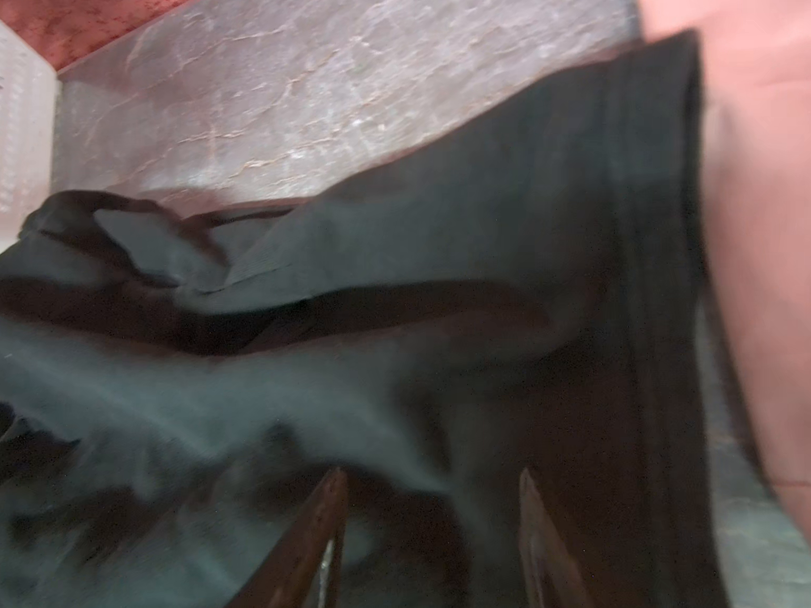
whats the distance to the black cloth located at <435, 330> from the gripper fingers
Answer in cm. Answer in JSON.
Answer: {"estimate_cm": 5.0}
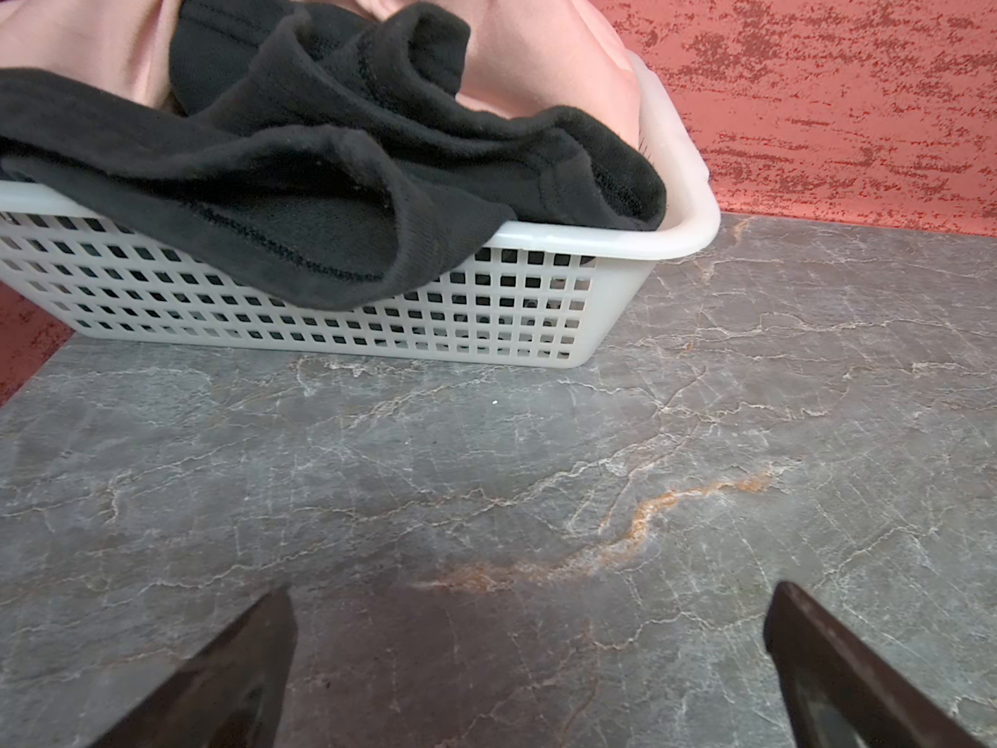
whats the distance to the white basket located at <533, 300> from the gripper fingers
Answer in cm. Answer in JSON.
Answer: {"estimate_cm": 13.8}
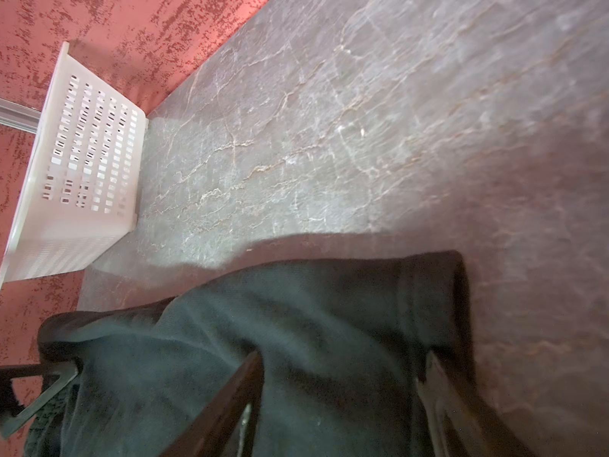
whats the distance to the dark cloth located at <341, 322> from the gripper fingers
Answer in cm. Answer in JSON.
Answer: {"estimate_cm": 2.3}
